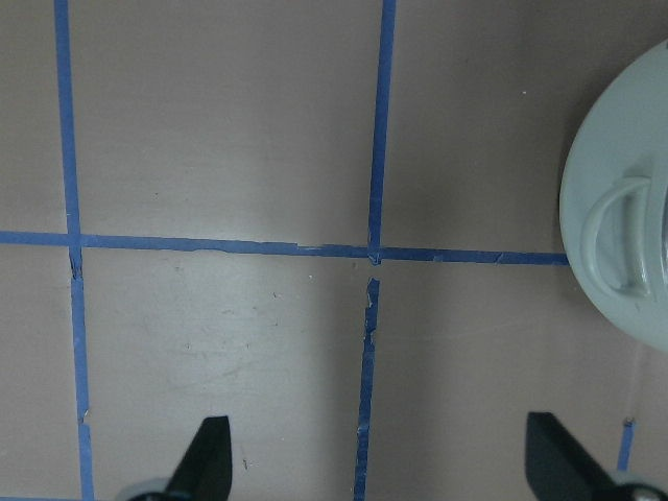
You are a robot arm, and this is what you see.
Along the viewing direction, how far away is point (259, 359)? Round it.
Around 41 cm
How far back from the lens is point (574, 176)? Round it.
Around 35 cm
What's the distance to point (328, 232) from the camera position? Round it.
Around 39 cm
